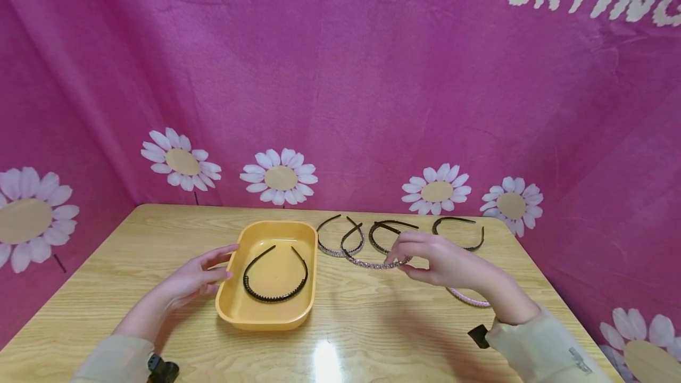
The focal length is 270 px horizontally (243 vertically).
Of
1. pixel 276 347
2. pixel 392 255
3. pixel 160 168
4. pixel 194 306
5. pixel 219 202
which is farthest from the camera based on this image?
pixel 219 202

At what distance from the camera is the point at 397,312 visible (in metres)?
0.50

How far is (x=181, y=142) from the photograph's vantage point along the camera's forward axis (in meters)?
0.58

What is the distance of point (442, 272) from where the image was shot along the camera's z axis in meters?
0.34

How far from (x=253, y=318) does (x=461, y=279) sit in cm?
35.2

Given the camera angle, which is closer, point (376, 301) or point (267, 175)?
point (376, 301)

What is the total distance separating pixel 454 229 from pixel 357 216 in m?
0.25

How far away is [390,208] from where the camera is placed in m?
0.73

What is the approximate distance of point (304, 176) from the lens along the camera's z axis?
65.4 centimetres

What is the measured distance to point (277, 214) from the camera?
71.6cm

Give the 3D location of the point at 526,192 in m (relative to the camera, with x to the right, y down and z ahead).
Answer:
(0.469, 0.001, 0.655)

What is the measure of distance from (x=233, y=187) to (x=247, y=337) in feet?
1.21

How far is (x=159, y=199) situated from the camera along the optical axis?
70.0cm

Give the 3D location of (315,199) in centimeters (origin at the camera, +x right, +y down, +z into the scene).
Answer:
(-5.4, 2.1, 70.8)

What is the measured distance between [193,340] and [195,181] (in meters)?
0.39

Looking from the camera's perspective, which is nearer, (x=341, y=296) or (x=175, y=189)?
(x=341, y=296)

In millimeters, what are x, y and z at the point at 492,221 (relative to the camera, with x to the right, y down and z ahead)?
(430, 89, 732)

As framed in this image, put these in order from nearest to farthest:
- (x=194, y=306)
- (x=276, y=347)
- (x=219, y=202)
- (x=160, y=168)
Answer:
(x=276, y=347) → (x=194, y=306) → (x=160, y=168) → (x=219, y=202)

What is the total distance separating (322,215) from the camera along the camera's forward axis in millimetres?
713

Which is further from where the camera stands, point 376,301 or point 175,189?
point 175,189

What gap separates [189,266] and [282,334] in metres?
0.20

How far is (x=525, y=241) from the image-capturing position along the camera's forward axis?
658 millimetres

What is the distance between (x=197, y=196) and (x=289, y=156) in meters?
0.29
